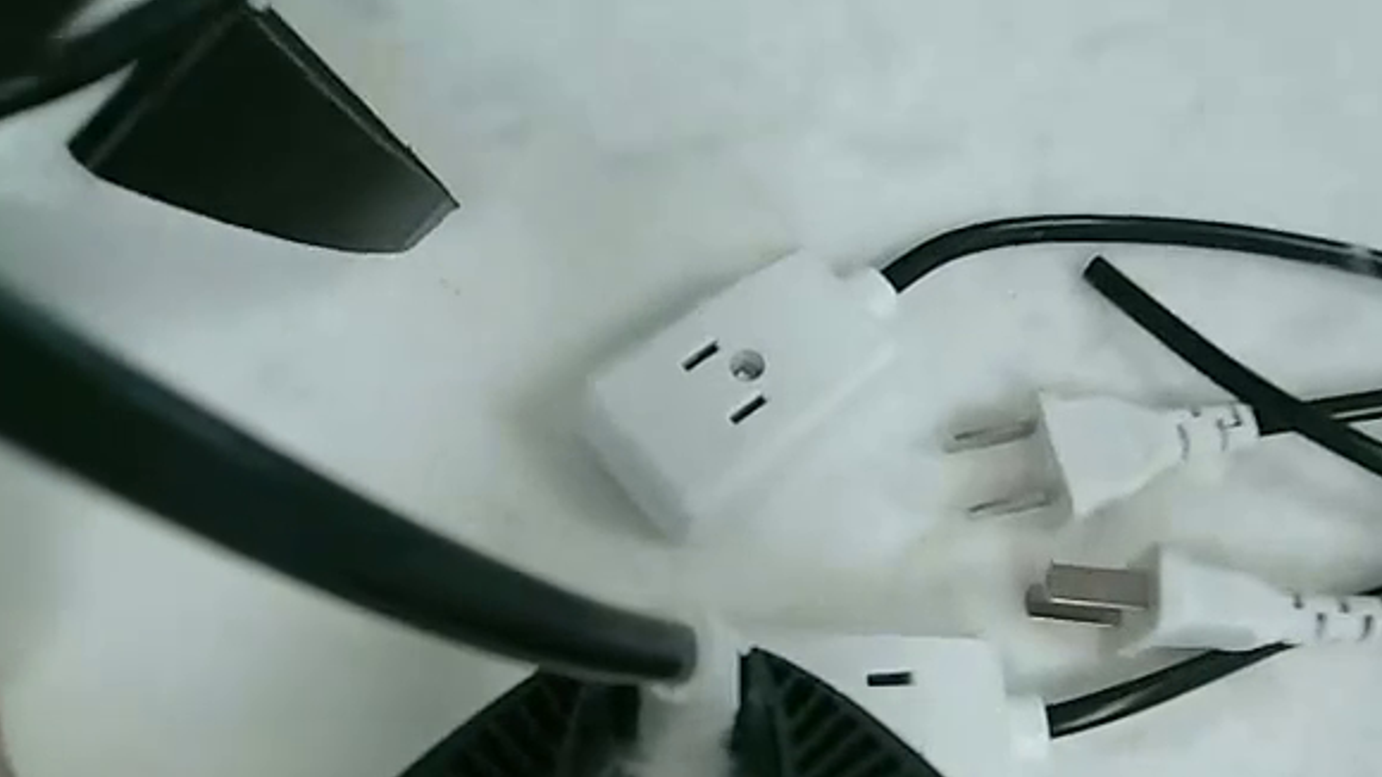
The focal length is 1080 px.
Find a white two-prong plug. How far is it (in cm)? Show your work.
Pixel: (675, 775)
Edge pixels: (636, 725), (731, 730)
Span in the image = √((731 − 636)² + (730 − 725)²) = 95 px
True span ≈ 1.1 cm
Distance from the camera = focal length × true span ÷ span in the image = 1080 × 1.1 ÷ 95 = 12.5 cm
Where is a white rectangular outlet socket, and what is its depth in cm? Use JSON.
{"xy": [735, 392], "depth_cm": 17.3}
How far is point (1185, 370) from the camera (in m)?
0.203
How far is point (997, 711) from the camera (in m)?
0.172
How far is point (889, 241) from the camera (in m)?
0.214
